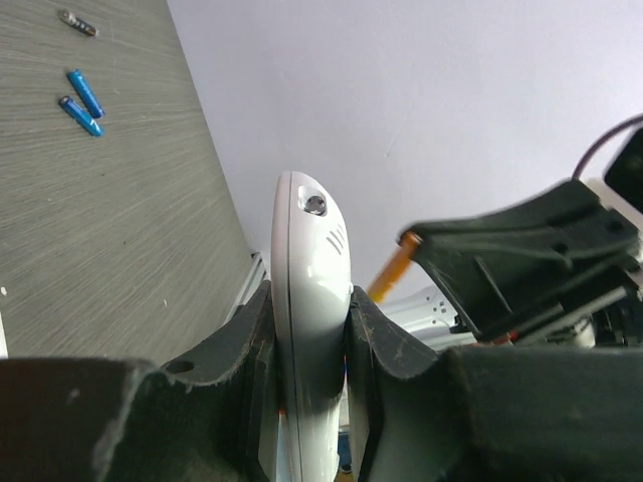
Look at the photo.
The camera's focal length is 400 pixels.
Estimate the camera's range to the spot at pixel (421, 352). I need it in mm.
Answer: 81 mm.
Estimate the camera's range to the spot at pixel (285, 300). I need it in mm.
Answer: 89 mm.
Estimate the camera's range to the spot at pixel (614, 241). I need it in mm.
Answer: 202 mm.
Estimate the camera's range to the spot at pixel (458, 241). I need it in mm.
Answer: 195 mm.
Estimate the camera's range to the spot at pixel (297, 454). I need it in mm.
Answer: 107 mm.
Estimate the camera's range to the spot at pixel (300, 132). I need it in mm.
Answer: 738 mm.
